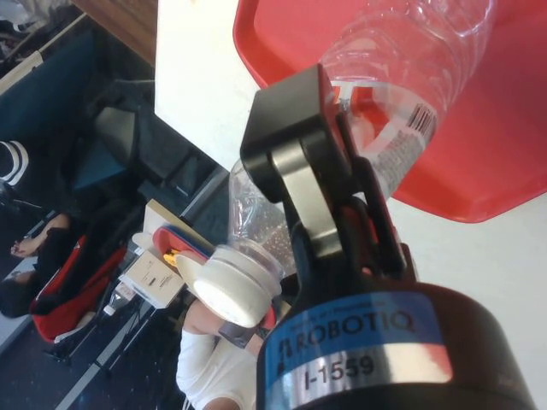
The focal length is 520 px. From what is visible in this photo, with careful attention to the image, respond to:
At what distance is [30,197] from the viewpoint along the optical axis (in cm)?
193.0

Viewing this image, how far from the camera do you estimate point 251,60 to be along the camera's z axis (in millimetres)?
430

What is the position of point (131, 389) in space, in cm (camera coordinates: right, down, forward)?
(-124.2, 152.6, 453.2)

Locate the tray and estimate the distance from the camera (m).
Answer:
(487, 163), 0.386 m

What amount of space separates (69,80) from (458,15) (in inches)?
73.05

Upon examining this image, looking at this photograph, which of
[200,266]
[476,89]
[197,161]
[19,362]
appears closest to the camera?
[476,89]

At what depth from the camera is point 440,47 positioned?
253 millimetres

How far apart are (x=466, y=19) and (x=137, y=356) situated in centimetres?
464.6

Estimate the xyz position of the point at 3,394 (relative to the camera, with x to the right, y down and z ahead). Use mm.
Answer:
(-2255, 1505, 4359)

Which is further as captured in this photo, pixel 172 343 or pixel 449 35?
pixel 172 343

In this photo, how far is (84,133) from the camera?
6.564ft

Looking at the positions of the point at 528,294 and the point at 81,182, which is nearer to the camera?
the point at 528,294

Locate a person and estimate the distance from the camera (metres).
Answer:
(43,255), 2.576 metres

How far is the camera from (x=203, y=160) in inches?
61.93

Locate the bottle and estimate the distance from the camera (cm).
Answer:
(410,68), 24.3 cm

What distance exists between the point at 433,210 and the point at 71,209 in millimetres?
2440

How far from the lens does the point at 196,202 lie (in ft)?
5.221

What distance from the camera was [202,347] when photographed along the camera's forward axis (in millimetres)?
1846

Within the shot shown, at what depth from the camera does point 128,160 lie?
2.051 metres
